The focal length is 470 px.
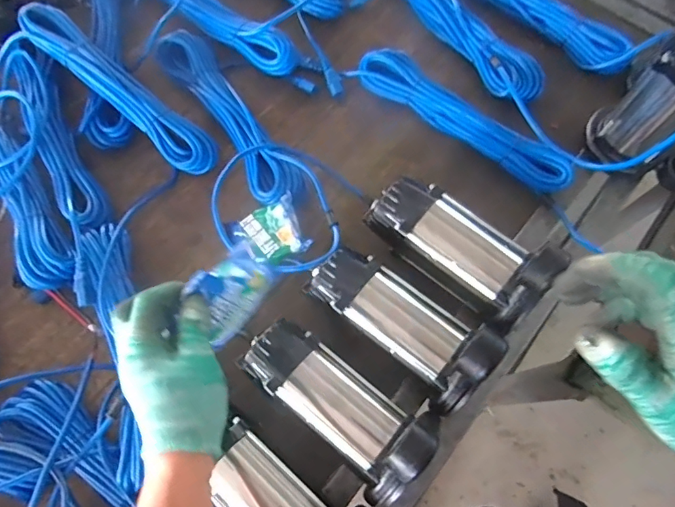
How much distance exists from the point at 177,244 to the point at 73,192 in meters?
0.16

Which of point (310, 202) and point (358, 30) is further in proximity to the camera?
point (358, 30)

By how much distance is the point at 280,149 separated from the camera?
0.70 meters

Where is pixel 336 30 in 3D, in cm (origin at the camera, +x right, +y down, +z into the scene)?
(-0.3, -37.2, 82.3)

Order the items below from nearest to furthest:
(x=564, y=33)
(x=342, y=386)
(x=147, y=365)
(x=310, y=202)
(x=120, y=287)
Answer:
(x=147, y=365)
(x=342, y=386)
(x=120, y=287)
(x=310, y=202)
(x=564, y=33)

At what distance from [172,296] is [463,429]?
41.5cm

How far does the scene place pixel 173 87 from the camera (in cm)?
76.9

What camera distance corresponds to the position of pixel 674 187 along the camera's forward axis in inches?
27.51

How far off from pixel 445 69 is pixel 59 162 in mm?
618

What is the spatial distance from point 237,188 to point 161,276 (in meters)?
0.17

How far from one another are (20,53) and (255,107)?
13.54 inches

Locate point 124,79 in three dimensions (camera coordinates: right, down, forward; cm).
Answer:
(-30.9, -24.9, 69.9)

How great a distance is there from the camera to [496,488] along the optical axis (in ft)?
4.08

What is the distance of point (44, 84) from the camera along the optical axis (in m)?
0.70

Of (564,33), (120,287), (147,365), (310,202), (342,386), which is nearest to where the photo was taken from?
(147,365)

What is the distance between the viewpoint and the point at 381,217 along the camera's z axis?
24.93 inches

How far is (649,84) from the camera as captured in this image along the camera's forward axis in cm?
60.9

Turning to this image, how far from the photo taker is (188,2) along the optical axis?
0.78 m

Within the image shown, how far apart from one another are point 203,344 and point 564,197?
22.33 inches

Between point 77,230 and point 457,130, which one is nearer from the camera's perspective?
point 77,230

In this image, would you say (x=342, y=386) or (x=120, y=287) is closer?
(x=342, y=386)

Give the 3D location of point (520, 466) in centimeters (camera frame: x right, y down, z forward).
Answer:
(50.2, 58.7, 126.4)

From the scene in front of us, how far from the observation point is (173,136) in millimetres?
697
